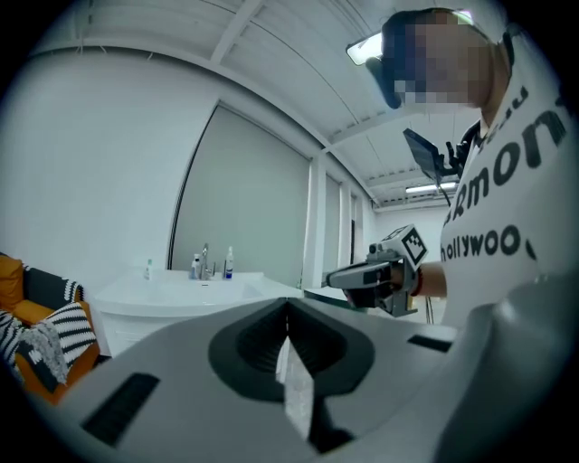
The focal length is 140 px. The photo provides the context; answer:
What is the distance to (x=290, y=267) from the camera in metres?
1.638

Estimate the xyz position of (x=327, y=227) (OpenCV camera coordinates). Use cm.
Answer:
(63.9, -7.8, 220.7)

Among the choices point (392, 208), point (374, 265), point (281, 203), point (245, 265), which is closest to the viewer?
point (374, 265)

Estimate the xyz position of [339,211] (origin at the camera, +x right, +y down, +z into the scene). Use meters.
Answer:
(0.964, -0.402, 2.507)

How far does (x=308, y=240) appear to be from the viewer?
5.909ft

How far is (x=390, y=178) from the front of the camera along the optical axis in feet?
7.972

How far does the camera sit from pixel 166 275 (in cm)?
64.7

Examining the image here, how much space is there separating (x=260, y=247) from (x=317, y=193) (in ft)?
3.537

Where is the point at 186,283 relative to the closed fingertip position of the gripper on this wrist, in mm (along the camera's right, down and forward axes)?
(-621, 255, 569)

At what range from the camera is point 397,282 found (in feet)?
0.650

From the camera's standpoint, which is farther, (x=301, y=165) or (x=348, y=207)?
(x=348, y=207)

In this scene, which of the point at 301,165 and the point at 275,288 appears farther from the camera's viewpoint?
the point at 301,165

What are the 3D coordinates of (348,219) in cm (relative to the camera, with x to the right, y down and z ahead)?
(109.9, -23.8, 240.2)

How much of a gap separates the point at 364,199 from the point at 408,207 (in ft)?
4.412

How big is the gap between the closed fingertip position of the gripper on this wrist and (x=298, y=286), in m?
1.748

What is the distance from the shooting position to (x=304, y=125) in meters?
1.490

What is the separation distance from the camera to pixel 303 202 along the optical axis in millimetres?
1840

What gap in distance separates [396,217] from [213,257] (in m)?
4.274

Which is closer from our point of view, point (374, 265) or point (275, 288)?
point (374, 265)

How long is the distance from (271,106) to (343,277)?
194.8 centimetres

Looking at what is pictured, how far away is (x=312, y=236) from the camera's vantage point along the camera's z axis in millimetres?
1773

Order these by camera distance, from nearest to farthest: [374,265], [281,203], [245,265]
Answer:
1. [374,265]
2. [245,265]
3. [281,203]

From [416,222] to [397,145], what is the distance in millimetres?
2261

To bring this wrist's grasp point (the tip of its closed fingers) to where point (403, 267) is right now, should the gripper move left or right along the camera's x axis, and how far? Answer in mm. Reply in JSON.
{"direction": "right", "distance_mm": 186}

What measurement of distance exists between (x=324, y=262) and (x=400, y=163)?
2384 mm

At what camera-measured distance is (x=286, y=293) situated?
749 millimetres

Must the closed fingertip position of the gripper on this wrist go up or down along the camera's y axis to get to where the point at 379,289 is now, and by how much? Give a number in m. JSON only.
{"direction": "down", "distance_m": 0.055}
